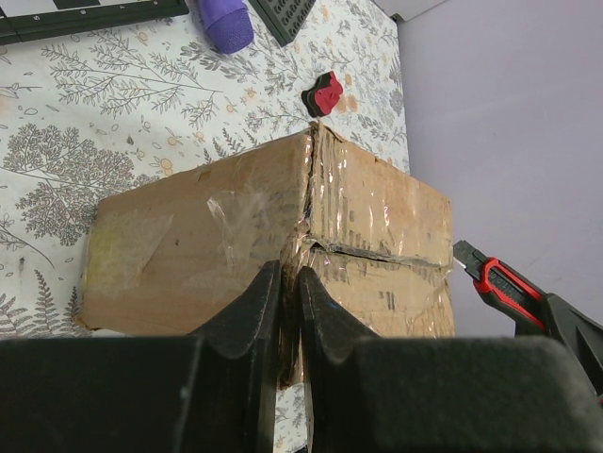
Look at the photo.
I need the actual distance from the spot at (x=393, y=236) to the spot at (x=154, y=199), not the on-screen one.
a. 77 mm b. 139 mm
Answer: b
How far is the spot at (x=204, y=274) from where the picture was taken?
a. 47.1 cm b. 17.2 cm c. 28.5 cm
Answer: b
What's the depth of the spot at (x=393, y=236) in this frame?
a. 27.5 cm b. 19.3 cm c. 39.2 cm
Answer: b
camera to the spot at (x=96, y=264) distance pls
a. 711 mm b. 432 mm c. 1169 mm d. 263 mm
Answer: d
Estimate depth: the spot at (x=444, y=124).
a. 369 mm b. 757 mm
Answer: b
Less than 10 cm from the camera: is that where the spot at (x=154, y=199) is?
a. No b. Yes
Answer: a
